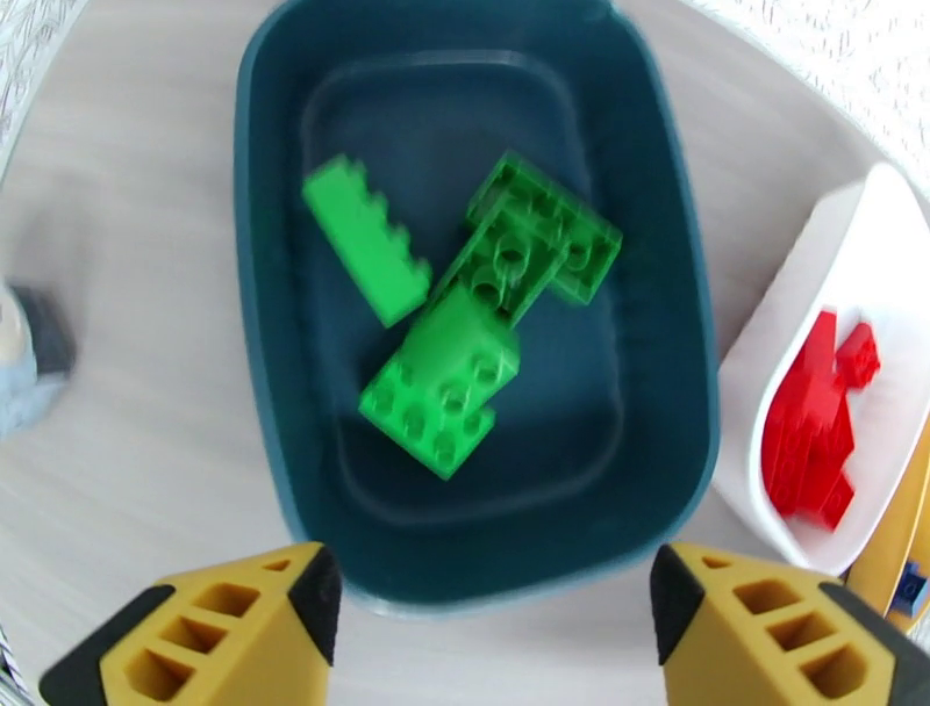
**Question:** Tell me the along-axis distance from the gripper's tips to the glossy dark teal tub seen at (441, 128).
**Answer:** Approx. 173 mm.

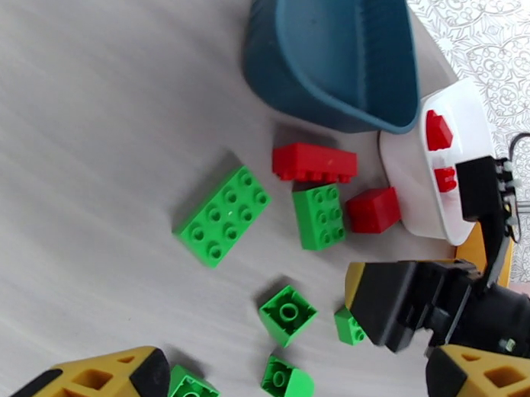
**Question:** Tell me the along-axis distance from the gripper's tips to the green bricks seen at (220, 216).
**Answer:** Approx. 120 mm.

